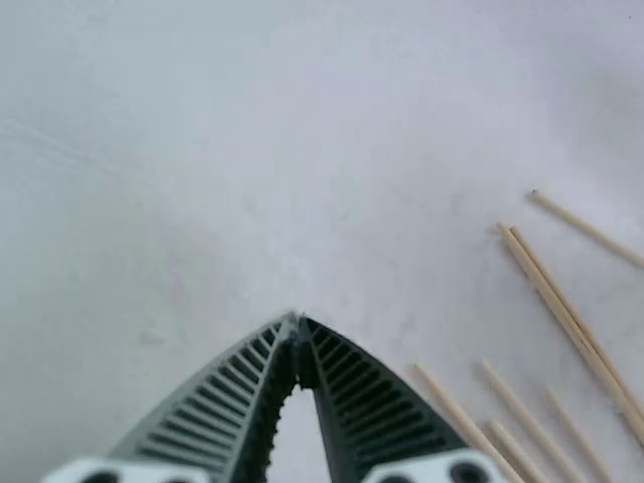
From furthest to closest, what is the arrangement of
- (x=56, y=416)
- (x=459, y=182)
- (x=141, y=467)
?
(x=459, y=182) > (x=56, y=416) > (x=141, y=467)

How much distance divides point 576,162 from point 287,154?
139 millimetres

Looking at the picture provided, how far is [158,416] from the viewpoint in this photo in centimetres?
9.4

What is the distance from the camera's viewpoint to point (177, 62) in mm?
229

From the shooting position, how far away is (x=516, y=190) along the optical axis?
0.216 meters

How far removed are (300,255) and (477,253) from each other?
80mm

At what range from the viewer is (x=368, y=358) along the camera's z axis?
11.3 centimetres

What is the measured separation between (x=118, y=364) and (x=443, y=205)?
0.157 metres

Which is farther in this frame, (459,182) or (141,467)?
(459,182)

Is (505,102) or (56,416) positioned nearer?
(56,416)

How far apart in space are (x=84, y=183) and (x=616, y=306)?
244 millimetres

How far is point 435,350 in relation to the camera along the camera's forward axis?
0.194 m

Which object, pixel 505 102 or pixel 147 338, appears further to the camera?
pixel 505 102

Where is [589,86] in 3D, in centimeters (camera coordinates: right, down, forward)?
(14.1, -7.6, 23.4)

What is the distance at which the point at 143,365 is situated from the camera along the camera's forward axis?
188 millimetres

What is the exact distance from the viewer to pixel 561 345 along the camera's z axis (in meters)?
0.196

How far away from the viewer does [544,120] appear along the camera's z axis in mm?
227

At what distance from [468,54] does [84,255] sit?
0.687 feet

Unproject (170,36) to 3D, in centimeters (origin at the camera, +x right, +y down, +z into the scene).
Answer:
(-7.1, -10.1, 23.3)

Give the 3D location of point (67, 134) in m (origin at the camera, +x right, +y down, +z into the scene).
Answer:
(-0.114, -0.048, 0.216)

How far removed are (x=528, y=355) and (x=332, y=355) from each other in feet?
0.389

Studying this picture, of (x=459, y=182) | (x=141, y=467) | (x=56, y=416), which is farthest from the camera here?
(x=459, y=182)

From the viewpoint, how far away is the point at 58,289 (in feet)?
0.641
